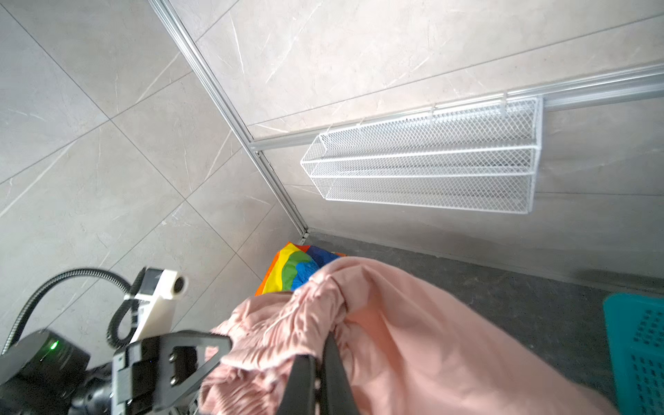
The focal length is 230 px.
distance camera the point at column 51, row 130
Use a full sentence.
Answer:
The picture puts the point at column 51, row 130 at a depth of 47.9 centimetres.
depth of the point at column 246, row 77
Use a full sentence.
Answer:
The z-distance from the camera to the point at column 246, row 77 is 62.3 centimetres.
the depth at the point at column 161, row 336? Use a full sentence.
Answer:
The point at column 161, row 336 is at a depth of 25.5 centimetres.
